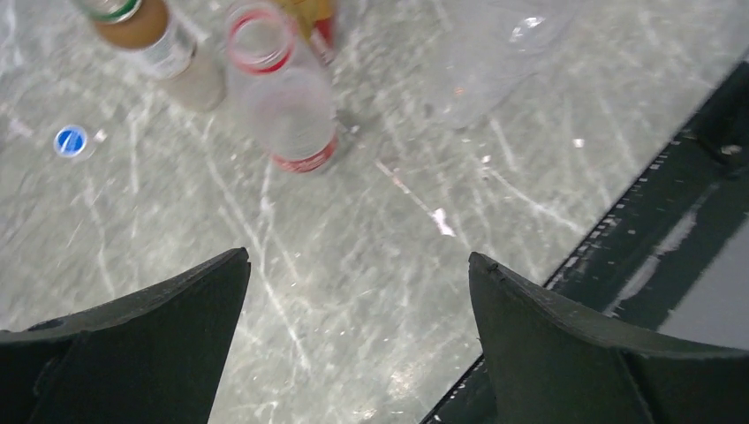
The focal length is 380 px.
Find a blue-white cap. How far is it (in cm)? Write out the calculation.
Pixel: (71, 139)
Endpoints: (54, 141), (87, 141)
Size in pixels = 87 - 54 = 33 px
Actual size ≈ 3.2 cm
Depth = focal length · actual size / size in pixels = 380 · 3.2 / 33 = 36.8 cm
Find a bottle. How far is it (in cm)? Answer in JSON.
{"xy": [279, 81], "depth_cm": 19.3}
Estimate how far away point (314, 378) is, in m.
0.375
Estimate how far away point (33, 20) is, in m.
0.390
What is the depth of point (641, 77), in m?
0.427
